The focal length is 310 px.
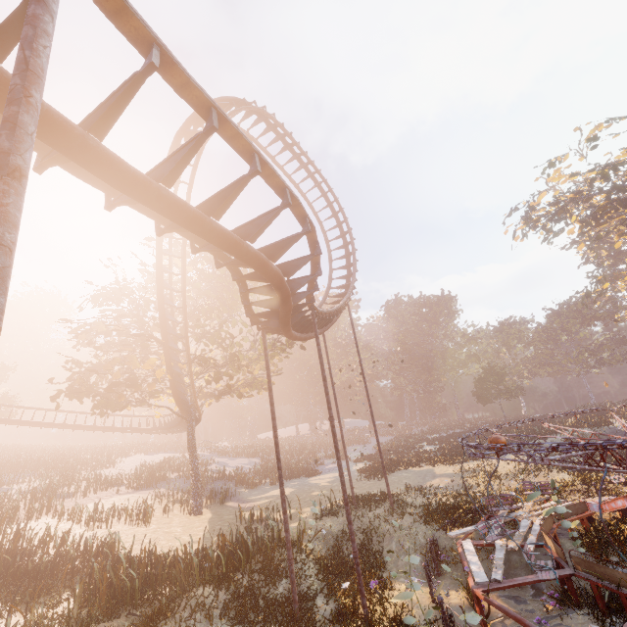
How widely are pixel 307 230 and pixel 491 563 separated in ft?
44.0

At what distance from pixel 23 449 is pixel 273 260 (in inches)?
2490

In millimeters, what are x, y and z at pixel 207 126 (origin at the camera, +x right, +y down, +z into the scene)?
(-1354, -2378, 3994)

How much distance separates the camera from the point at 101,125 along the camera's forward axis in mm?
3422

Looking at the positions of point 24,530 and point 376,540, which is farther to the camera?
point 24,530

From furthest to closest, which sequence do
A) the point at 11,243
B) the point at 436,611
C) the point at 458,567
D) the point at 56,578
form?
the point at 56,578, the point at 458,567, the point at 436,611, the point at 11,243

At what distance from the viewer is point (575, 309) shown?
5409 centimetres

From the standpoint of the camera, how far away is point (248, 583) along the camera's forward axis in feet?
34.3

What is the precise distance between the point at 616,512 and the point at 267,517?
1657 centimetres

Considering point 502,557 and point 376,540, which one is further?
point 376,540

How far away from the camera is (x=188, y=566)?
36.0 ft

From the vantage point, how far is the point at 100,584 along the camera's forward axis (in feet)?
35.9

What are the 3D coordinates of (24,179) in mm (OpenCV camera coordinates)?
(-1682, -777, 1821)

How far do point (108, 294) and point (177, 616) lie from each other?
760 inches

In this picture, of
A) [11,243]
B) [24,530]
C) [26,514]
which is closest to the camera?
[11,243]

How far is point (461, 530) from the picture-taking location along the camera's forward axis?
11.8 m

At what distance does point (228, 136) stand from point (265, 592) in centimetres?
1307

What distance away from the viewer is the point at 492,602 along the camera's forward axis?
7.54m

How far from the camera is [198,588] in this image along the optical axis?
32.9ft

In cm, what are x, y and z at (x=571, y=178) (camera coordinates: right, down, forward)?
(2495, -1302, 3030)

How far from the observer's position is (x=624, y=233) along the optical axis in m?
30.1

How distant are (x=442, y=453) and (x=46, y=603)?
28.7m

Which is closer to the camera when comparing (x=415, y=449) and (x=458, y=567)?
(x=458, y=567)
